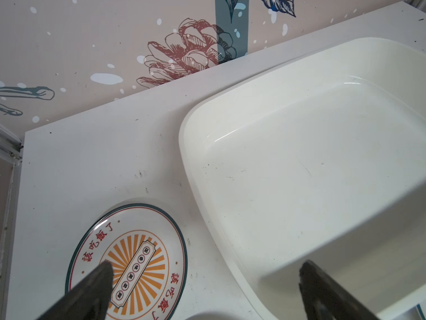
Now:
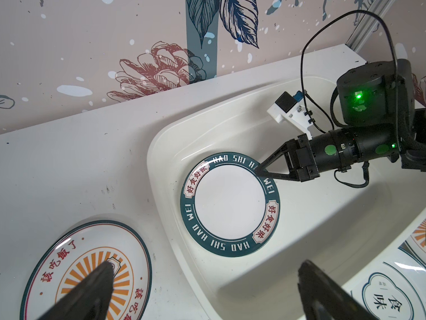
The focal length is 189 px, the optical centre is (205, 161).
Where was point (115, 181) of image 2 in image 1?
[148, 166]
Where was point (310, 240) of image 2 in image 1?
[368, 229]
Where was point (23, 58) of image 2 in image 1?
[59, 47]
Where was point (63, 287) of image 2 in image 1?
hidden
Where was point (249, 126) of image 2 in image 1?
[288, 103]
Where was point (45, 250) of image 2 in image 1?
[85, 232]
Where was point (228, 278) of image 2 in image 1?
[270, 269]
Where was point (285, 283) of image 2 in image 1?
[339, 277]
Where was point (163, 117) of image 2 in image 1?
[192, 100]
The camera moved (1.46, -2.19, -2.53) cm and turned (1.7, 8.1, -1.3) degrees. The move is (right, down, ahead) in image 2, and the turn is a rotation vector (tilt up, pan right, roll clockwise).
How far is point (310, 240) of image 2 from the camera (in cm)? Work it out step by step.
Match in image 1: (368, 229)
Lens distortion: small, but non-square pixels can throw off triangulation
Estimated depth: about 34.3 cm
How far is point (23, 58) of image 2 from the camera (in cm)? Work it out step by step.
Match in image 1: (59, 47)
Lens distortion: small, but non-square pixels can throw off triangulation
Estimated depth: about 34.9 cm
